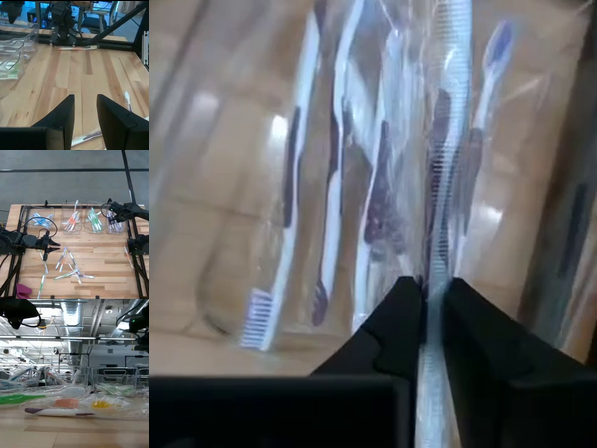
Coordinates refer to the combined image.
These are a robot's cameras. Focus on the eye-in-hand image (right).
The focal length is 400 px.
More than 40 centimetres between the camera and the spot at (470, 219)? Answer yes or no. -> no
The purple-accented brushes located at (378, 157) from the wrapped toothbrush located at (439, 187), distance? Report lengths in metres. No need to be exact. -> 0.11
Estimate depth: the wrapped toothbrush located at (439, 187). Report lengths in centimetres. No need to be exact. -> 10
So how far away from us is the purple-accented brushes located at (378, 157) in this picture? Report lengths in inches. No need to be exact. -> 8
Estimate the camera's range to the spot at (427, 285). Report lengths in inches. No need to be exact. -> 4
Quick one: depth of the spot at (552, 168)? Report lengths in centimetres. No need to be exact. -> 24
